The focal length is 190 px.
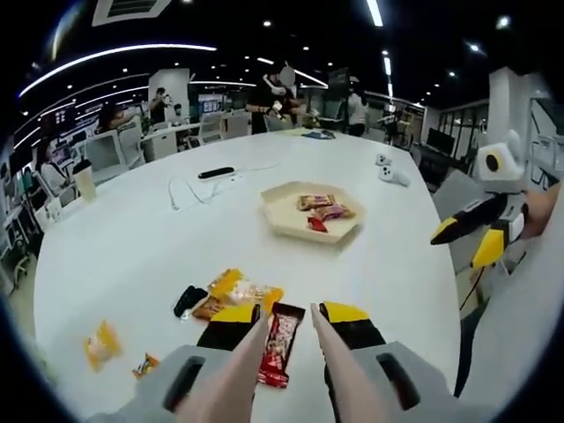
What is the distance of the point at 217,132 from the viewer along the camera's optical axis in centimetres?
274.2

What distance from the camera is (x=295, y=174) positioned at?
59.1 centimetres

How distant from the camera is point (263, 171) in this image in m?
0.598

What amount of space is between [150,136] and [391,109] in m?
5.800

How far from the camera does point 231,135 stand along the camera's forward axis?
4.187 m

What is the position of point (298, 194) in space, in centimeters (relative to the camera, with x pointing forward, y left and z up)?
(45.0, -2.9, 5.4)

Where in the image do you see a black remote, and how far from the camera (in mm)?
(216, 173), 538 mm

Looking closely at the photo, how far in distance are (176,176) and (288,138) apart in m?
0.850

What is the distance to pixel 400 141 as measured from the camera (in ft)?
13.748

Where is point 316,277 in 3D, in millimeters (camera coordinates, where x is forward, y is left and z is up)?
(249, -42, -85)

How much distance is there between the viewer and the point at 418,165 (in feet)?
7.659

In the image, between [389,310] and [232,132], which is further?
[232,132]

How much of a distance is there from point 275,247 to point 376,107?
226.72 inches

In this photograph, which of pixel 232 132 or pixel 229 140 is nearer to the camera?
pixel 229 140

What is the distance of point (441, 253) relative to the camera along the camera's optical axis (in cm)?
28.9

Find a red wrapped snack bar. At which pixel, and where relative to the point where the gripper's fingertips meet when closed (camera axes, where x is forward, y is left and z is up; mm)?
(280, 345), offset (29, 3, -78)

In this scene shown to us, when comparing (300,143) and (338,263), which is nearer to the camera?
(338,263)

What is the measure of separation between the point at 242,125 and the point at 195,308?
4930 millimetres

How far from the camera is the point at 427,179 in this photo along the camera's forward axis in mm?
2231

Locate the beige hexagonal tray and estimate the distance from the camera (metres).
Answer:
[283, 228], 0.303 metres
